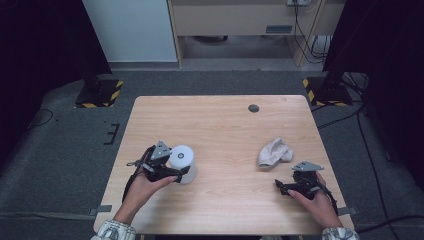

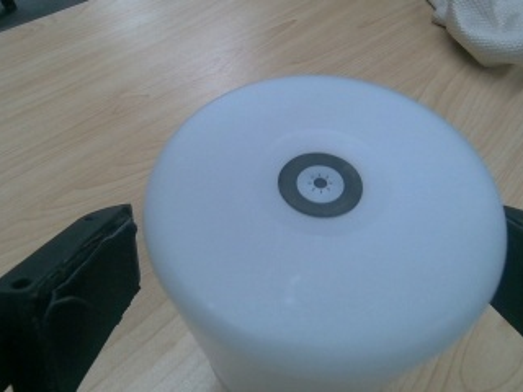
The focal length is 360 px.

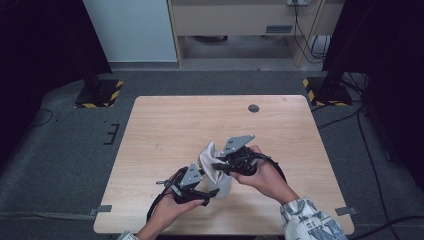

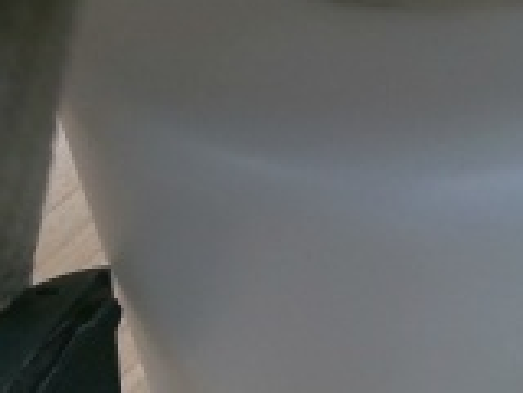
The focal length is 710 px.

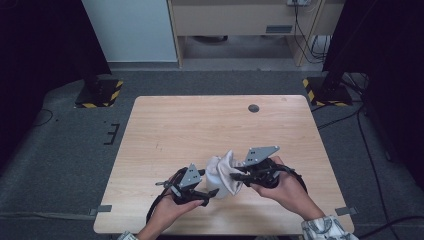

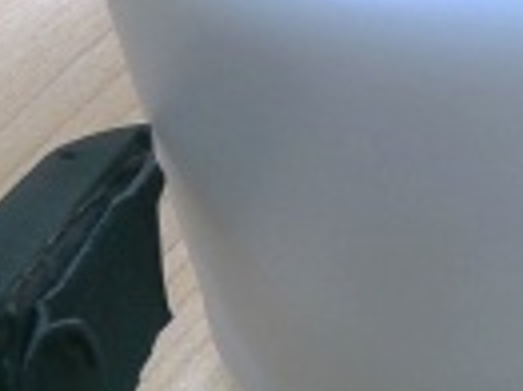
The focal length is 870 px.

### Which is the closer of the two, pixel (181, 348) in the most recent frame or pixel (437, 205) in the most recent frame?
pixel (437, 205) in the most recent frame

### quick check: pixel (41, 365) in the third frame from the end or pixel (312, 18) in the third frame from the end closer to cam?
pixel (312, 18) in the third frame from the end

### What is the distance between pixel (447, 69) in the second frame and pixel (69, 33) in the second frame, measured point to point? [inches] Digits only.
13.8

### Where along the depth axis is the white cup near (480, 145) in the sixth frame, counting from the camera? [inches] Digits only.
2.4

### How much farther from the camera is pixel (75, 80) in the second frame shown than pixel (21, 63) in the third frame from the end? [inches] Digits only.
9.2

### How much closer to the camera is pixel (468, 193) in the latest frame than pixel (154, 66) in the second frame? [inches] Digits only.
9.6

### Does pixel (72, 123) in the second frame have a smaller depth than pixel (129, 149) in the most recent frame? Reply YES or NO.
NO.

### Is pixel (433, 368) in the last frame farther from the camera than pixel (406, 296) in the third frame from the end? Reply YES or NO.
YES.

